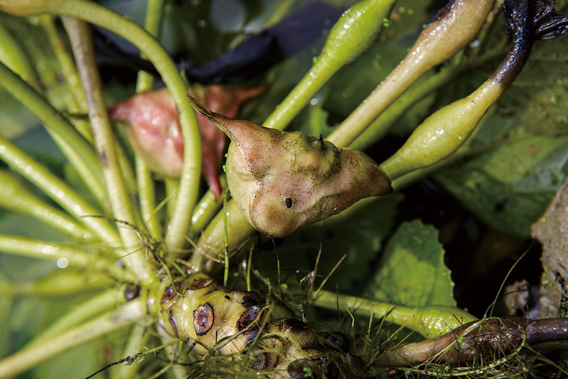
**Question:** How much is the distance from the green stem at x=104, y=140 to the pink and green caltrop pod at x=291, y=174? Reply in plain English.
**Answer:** Straight-line distance, the green stem at x=104, y=140 to the pink and green caltrop pod at x=291, y=174: 5.7 cm.

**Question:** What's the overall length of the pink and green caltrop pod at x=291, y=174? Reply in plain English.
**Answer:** The longest measurement of the pink and green caltrop pod at x=291, y=174 is around 4.5 cm.

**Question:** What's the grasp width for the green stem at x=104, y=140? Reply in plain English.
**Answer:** The width of the green stem at x=104, y=140 is 0.5 cm.

